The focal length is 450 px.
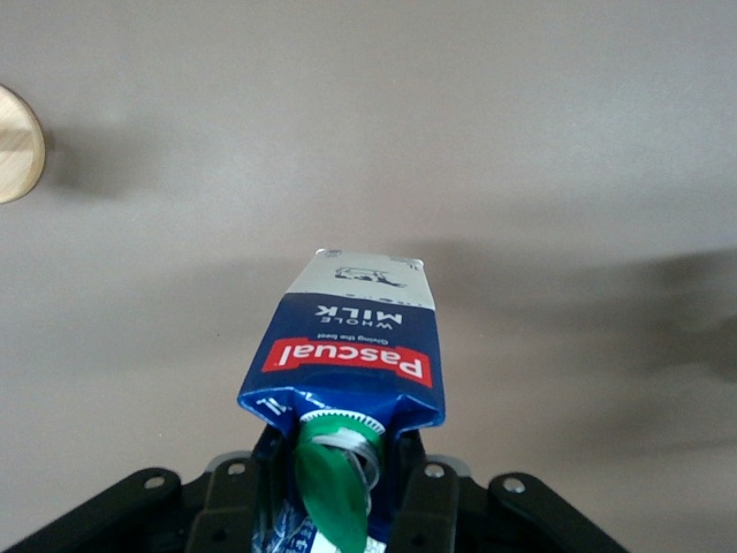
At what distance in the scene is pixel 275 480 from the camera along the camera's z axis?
129 millimetres

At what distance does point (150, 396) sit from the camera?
1.791 feet

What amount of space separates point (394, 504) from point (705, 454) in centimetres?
59.3

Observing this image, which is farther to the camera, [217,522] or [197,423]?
[197,423]

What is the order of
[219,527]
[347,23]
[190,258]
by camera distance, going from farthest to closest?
[190,258], [347,23], [219,527]

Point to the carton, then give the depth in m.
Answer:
(346, 334), 0.162 m

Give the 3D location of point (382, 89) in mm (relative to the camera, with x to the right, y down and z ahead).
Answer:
(11, -202, 468)

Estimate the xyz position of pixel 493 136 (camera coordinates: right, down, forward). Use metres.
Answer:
(0.130, -0.155, 0.476)

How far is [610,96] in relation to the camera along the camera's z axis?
46.5 centimetres

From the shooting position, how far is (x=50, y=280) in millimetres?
519

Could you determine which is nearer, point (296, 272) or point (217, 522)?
point (217, 522)

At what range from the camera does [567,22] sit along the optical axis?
0.45m

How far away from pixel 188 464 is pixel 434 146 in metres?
0.49

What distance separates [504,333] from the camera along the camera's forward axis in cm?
51.9

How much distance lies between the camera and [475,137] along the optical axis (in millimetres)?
476

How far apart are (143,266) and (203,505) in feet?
1.53

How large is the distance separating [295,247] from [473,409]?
0.944 ft

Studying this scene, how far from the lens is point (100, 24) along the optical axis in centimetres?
46.2
